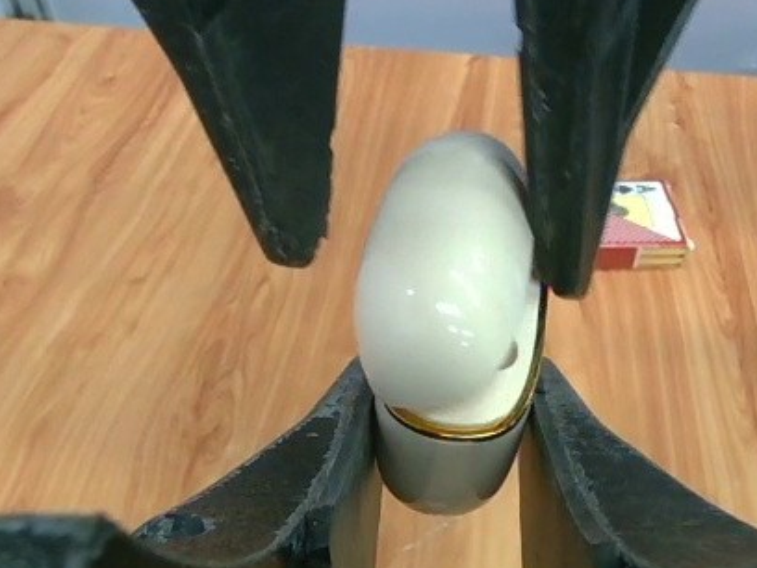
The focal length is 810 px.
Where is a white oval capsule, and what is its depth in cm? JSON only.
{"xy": [446, 281], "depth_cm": 10.4}
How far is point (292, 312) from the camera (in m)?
0.487
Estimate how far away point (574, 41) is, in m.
0.099
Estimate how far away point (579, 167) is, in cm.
11.0
